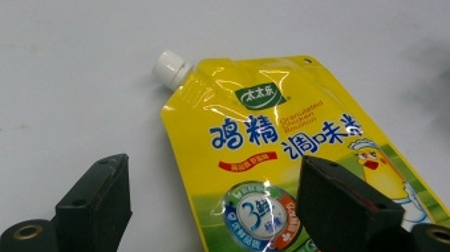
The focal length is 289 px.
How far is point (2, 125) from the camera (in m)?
0.174
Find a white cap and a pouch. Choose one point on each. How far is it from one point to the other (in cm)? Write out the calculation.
White cap: at (170, 68), depth ≈ 18.5 cm
Pouch: at (276, 133), depth ≈ 18.7 cm
Difference in the image plane ≈ 8.1 cm
Depth difference = 18.7 - 18.5 = 0.2 cm
Total distance = √(difference in the image plane² + depth difference²) = √(8.1² + 0.2²) = 8.1 cm
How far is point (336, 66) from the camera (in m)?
0.241
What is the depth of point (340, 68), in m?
0.241
